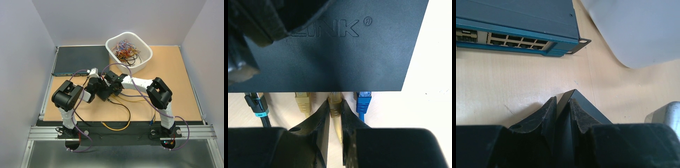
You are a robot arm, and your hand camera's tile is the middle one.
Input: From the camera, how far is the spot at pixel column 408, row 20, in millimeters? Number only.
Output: 82
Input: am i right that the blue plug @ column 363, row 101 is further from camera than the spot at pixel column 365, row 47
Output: yes
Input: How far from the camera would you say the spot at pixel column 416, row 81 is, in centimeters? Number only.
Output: 14.2
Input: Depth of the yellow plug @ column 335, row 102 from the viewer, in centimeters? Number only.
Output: 13.9
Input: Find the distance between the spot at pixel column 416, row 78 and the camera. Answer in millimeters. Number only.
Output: 140
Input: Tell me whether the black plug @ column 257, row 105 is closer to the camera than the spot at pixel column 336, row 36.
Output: no
